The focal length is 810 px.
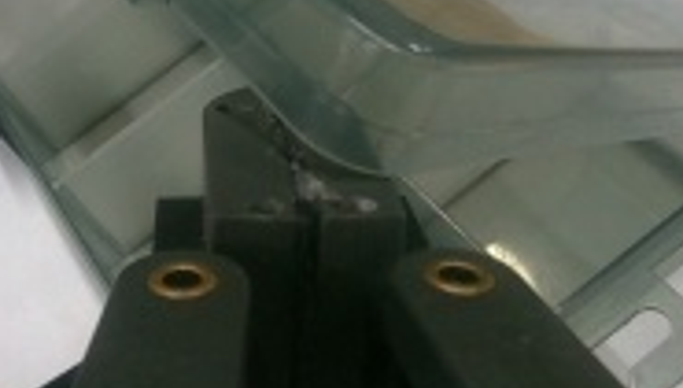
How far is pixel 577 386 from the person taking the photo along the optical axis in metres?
0.065

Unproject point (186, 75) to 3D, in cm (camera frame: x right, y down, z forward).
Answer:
(-4.9, -3.8, 25.0)

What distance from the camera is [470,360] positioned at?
0.067m

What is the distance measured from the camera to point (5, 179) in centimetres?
24.6

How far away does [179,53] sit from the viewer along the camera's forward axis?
252mm

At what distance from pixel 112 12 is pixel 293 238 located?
167mm

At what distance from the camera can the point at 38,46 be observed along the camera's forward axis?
21.9 cm

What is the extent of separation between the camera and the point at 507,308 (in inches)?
2.91

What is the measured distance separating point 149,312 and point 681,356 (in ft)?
0.486

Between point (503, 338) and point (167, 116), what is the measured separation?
139 millimetres

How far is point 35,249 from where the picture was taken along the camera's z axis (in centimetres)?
23.1

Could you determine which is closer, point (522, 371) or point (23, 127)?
point (522, 371)

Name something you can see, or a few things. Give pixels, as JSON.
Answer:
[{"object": "lid", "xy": [544, 9]}]

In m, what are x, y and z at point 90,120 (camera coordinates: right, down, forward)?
(-0.080, -0.023, 0.246)

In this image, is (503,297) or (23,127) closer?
(503,297)

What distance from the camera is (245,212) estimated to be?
0.270 ft
